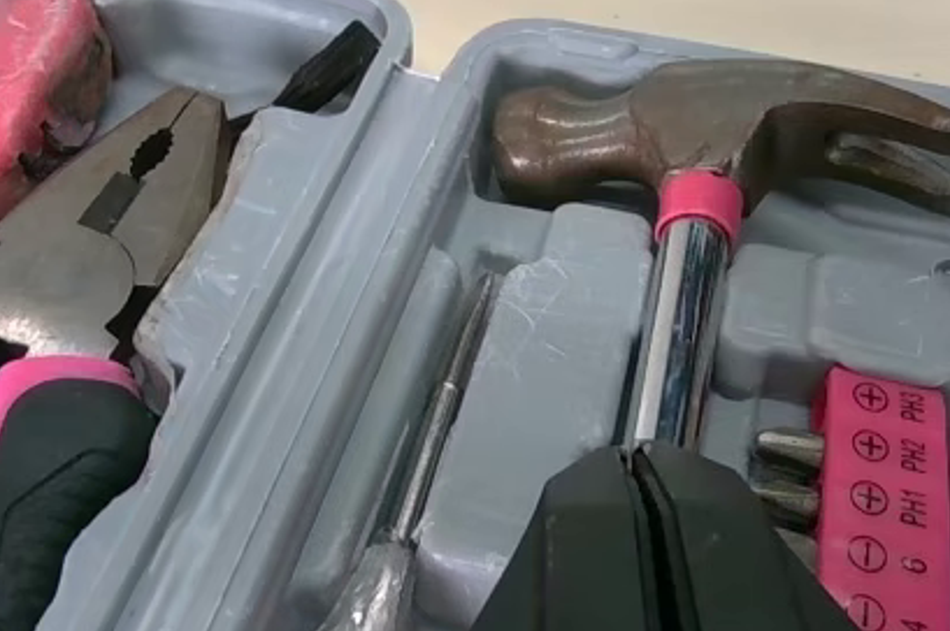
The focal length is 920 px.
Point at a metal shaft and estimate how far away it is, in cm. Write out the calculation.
Position in the image: (681, 318)
Edge pixels: (641, 327), (715, 339)
Size in pixels = sqrt((715 - 641)^2 + (339 - 327)^2) = 75 px
Actual size: about 1.0 cm
Distance from the camera = focal length * actual size / size in pixels = 920 * 1.0 / 75 = 12.3 cm
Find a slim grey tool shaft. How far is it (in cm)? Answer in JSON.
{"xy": [442, 409], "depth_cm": 12.3}
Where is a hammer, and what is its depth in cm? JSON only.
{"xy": [711, 133], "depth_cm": 14.5}
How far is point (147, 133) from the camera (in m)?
0.149
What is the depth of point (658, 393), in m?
0.122
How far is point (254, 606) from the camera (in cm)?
10.3
